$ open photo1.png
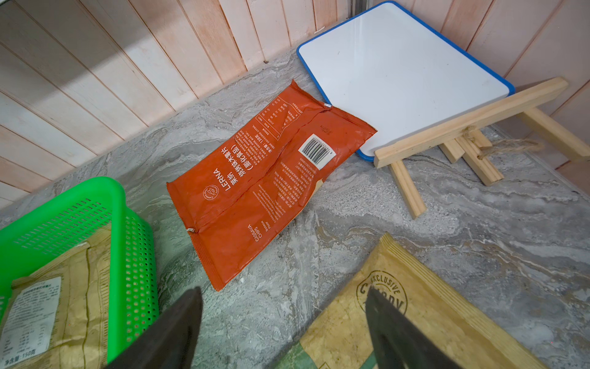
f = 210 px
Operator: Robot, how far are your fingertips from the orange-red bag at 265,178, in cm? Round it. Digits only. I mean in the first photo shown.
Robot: 24
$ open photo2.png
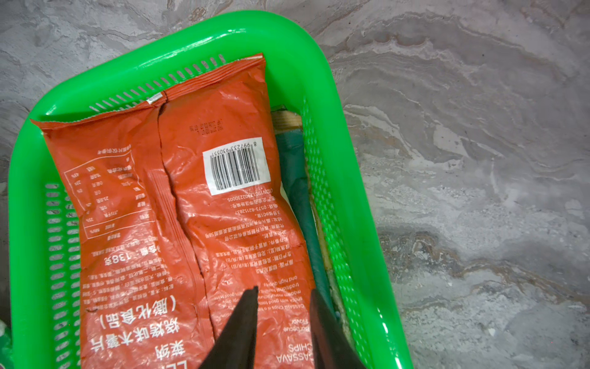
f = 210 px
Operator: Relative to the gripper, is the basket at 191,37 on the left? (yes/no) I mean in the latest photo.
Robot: yes
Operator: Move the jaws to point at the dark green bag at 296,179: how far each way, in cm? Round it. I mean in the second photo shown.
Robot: right by 1; up by 1
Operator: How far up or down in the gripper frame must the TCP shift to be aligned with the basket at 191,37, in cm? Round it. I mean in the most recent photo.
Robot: up by 11
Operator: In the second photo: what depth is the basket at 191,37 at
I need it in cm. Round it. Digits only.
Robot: 15
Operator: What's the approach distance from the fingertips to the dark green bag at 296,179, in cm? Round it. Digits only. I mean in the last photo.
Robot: 9
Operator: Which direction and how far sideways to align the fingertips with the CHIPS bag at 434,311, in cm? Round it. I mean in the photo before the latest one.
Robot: right by 14
